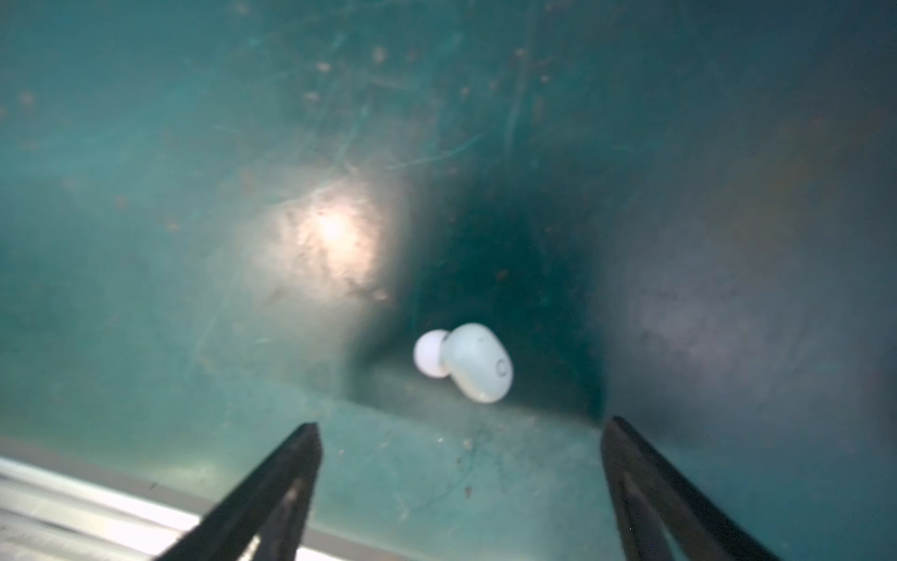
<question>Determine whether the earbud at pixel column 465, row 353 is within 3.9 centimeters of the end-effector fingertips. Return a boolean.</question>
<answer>True</answer>
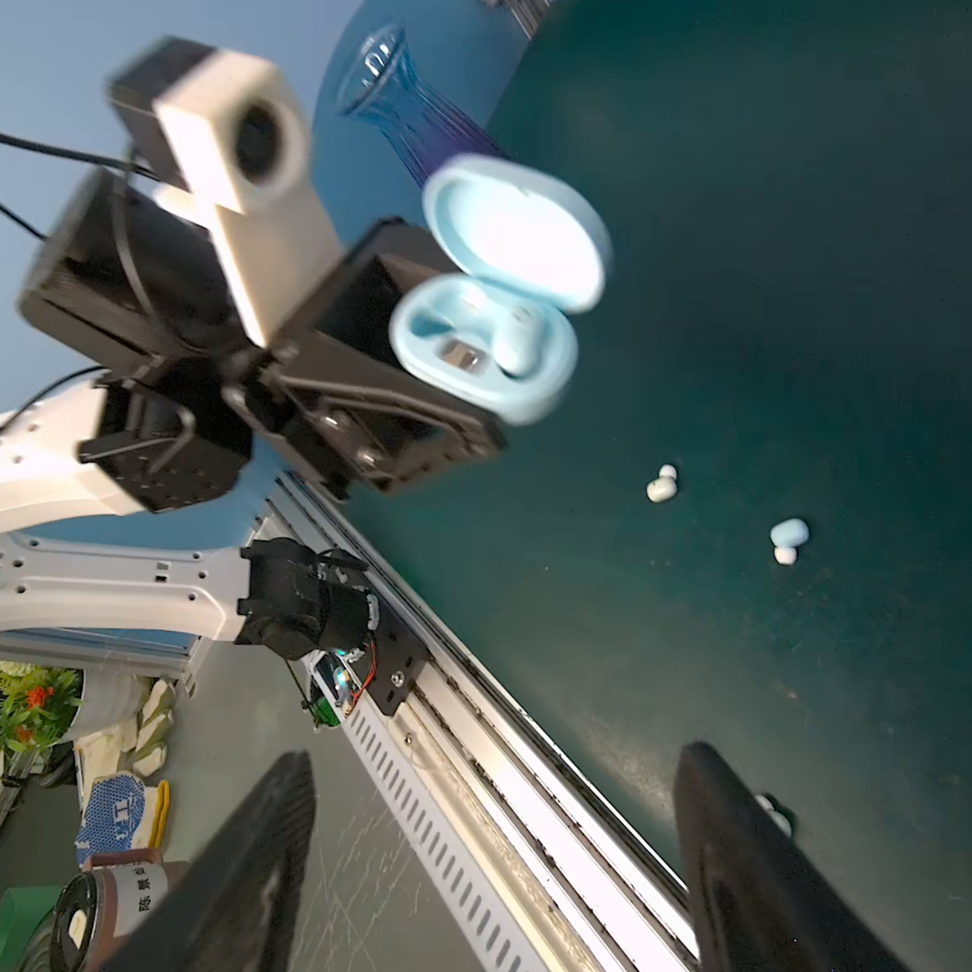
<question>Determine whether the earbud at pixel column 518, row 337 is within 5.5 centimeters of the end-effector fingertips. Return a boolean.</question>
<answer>False</answer>
